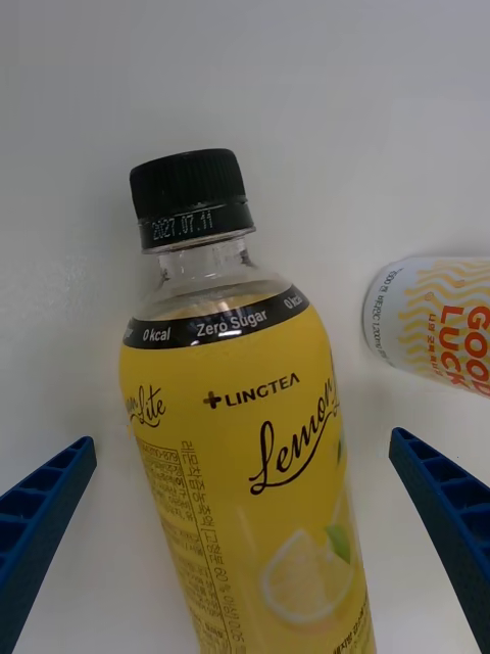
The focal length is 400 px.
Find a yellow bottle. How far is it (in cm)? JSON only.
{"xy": [245, 451], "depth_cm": 9.6}
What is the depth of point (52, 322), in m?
0.132
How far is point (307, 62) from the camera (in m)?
0.154
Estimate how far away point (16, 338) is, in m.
0.129
